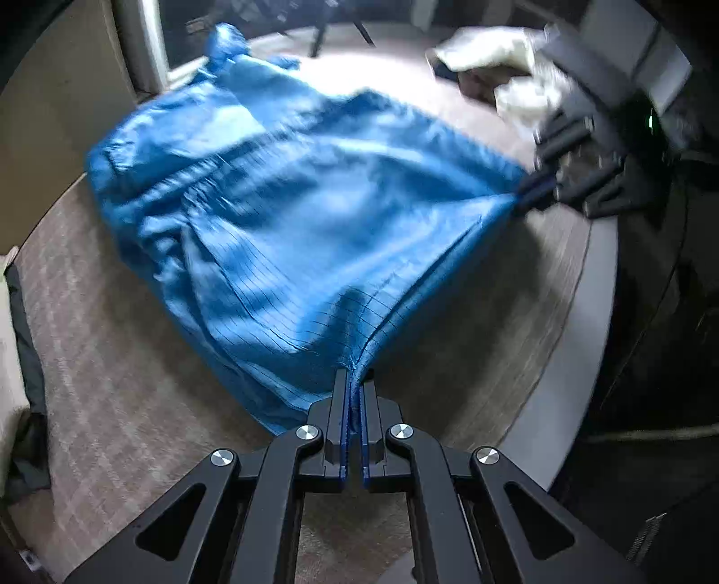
**What's the distance to the spot at (494, 341) from the camera position? Reply in plain English.**
The spot at (494, 341) sits 0.198 metres from the camera.

**Quick one: depth of the spot at (494, 265)? Reply in plain English.**
In this image, the depth of the spot at (494, 265) is roughly 0.222 metres.

**Can you tell how far the spot at (542, 240) is from the camera? Reply in plain English.**
From the lens, the spot at (542, 240) is about 0.238 metres away.

**Let me check the distance from the spot at (301, 454) to the spot at (494, 265). Reply in plain English.**
The real-world distance between the spot at (301, 454) and the spot at (494, 265) is approximately 0.222 metres.

**Give the depth of the spot at (486, 266) relative to the camera. Reply in plain English.**
In camera coordinates, the spot at (486, 266) has a depth of 0.220 metres.

**How far does the spot at (372, 433) lie from the point of view of this shot? Reply in plain English.**
Relative to the camera, the spot at (372, 433) sits at a depth of 0.073 metres.

**What's the distance from my viewpoint to the spot at (318, 446)? Reply in plain English.**
The range from the camera to the spot at (318, 446) is 0.068 metres.

